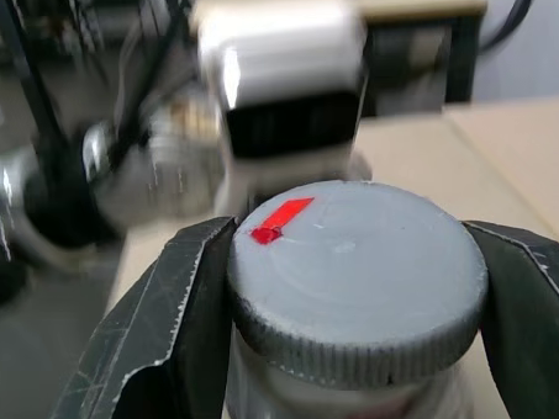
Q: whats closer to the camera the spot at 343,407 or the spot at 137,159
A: The spot at 343,407.
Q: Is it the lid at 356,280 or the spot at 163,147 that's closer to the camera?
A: The lid at 356,280.
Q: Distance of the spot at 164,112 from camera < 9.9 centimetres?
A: No.
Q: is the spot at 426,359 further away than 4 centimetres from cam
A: Yes.
